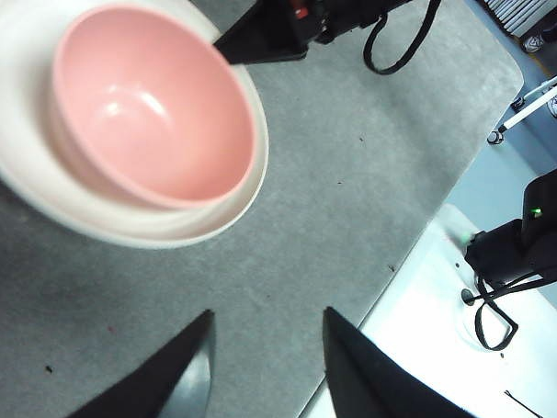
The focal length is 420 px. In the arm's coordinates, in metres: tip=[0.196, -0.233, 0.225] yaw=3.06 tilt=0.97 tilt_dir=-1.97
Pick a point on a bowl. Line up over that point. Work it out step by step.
Bowl: pixel (154, 124)
Where the gripper would land: (150, 408)
Error right in the picture ≈ -0.035 m
Error up in the picture ≈ 0.186 m
Picture right, in the arm's axes = (cos(yaw), sin(yaw)) = (cos(3.06), sin(3.06)) = (-0.997, 0.082)
Picture up, in the arm's axes = (-sin(yaw), cos(yaw)) = (-0.082, -0.997)
Move = error right * picture right + error up * picture up = -0.035 * (-0.997, 0.082) + 0.186 * (-0.082, -0.997) = (0.020, -0.188) m
New position = tip + move = (0.196, -0.233) + (0.020, -0.188) = (0.216, -0.421) m
Distance to move = sqrt(0.020^2 + (-0.188)^2) = 0.189 m
Lined up before the move (within 0.02 m)? 0.189 >= 0.02, so no
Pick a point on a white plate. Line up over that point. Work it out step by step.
White plate: pixel (16, 34)
Where the gripper would land: (150, 408)
Error right in the picture ≈ -0.127 m
Error up in the picture ≈ 0.195 m
Picture right, in the arm's axes = (cos(yaw), sin(yaw)) = (cos(3.06), sin(3.06)) = (-0.997, 0.082)
Picture up, in the arm's axes = (-sin(yaw), cos(yaw)) = (-0.082, -0.997)
Move = error right * picture right + error up * picture up = -0.127 * (-0.997, 0.082) + 0.195 * (-0.082, -0.997) = (0.111, -0.205) m
New position = tip + move = (0.196, -0.233) + (0.111, -0.205) = (0.307, -0.438) m
Distance to move = sqrt(0.111^2 + (-0.205)^2) = 0.233 m
Lined up before the move (within 0.02 m)? 0.233 >= 0.02, so no
